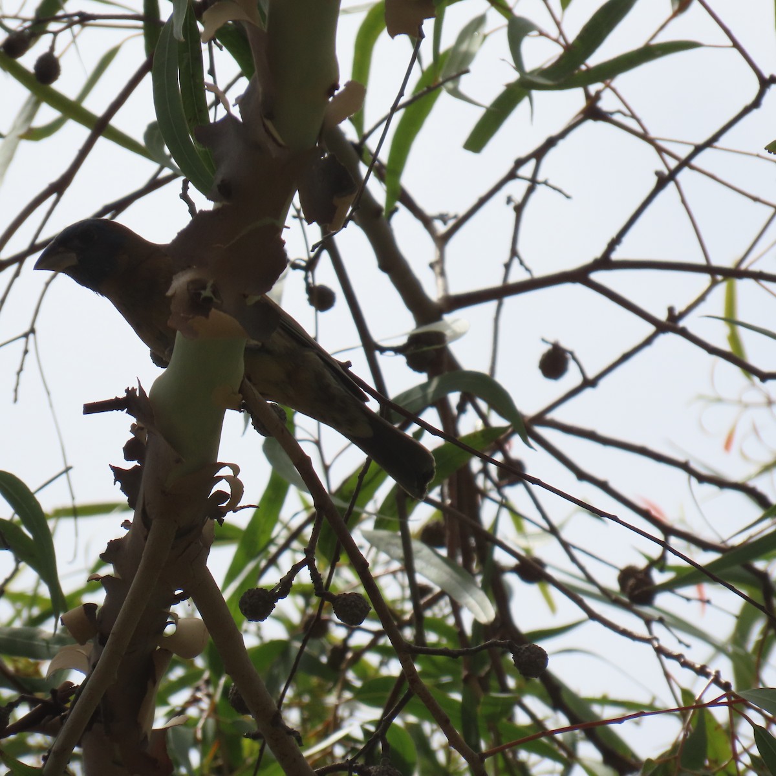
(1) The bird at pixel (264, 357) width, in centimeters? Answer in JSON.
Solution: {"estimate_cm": 4.5}
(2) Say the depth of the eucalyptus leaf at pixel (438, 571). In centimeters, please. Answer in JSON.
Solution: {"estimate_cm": 42.5}
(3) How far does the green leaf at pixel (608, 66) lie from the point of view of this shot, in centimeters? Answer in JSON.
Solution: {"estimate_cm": 42.8}
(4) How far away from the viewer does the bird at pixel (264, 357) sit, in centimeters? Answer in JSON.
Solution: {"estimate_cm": 46.9}
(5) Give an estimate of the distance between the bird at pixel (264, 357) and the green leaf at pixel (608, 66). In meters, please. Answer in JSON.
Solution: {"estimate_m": 0.158}
